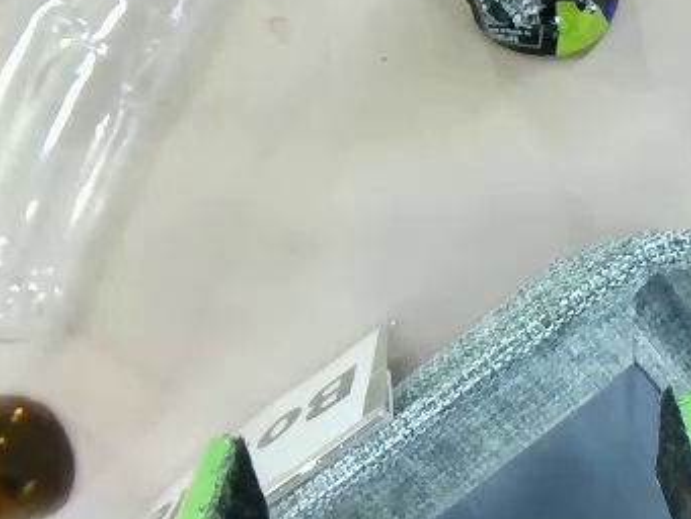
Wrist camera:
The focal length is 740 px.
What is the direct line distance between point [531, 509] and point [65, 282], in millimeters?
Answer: 194 mm
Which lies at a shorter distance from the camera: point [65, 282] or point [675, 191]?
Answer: point [675, 191]
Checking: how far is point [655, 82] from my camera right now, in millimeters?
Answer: 233 mm
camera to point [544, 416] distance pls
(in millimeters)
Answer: 230 mm
